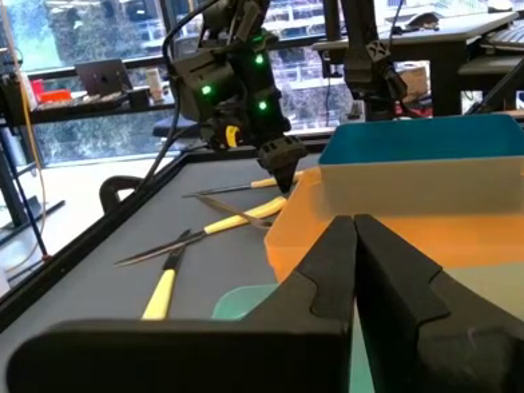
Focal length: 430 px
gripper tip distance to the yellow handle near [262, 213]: 44.7 centimeters
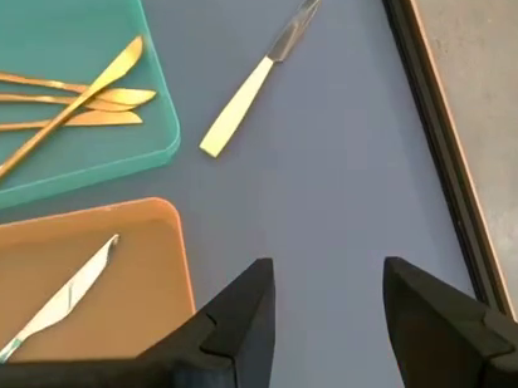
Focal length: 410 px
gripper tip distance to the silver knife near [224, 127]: 29.7 centimeters
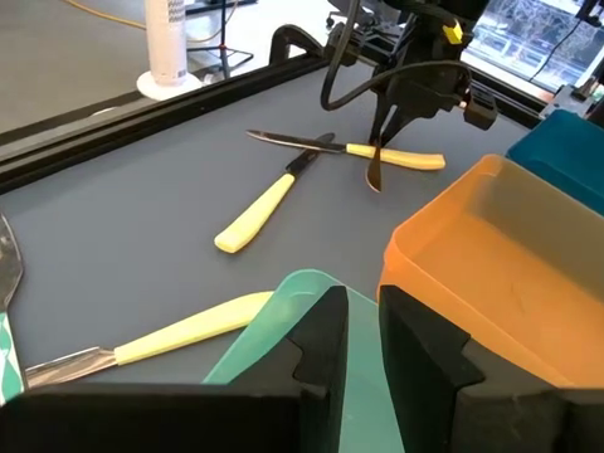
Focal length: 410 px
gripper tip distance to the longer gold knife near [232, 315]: 18.1 centimeters
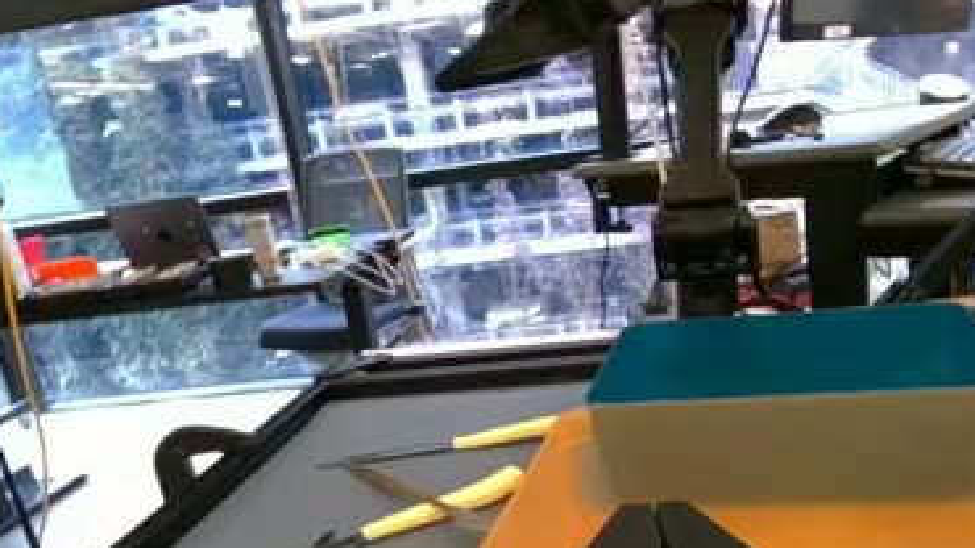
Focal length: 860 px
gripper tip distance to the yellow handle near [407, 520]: 44.3 centimeters
